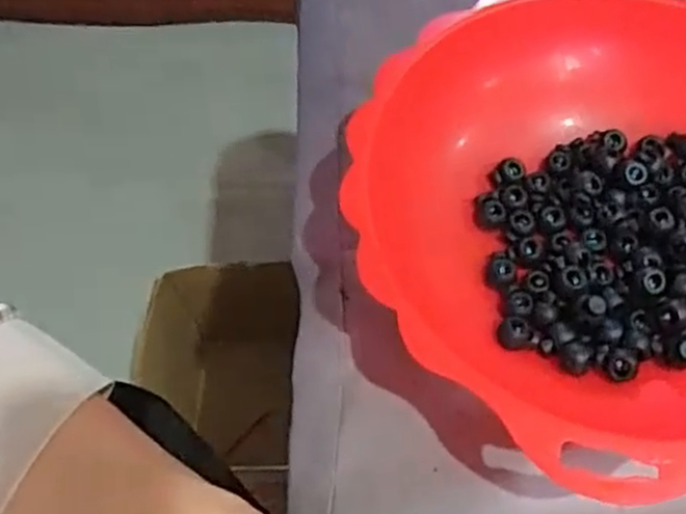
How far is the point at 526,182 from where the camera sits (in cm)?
40.1

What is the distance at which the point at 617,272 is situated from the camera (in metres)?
0.372

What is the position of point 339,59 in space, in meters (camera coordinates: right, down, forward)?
(-0.001, -0.121, 0.468)

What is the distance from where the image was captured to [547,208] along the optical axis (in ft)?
1.292

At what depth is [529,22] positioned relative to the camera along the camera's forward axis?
38.2 centimetres

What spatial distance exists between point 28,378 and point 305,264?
0.130m

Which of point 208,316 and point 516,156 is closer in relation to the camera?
point 516,156

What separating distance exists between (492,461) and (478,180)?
140mm

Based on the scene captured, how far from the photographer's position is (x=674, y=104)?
1.284 feet

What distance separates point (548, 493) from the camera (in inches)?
13.14

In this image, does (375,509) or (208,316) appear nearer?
(375,509)

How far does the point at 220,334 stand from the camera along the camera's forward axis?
0.924 meters

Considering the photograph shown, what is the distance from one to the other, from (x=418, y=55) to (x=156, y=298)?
0.546 metres

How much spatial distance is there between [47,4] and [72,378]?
1099mm

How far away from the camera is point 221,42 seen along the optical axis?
1.304 m

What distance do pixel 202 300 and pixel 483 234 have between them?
20.76 inches

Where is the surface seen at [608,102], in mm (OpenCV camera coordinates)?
(142, -82, 396)

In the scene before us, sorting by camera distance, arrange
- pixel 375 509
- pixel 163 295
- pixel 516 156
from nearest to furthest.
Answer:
pixel 375 509, pixel 516 156, pixel 163 295

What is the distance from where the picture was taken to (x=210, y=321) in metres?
0.915

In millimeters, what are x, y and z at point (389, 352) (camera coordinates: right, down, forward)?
(23, 44, 369)

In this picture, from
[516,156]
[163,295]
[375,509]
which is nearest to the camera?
[375,509]

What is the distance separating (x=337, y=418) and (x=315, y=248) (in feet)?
0.294
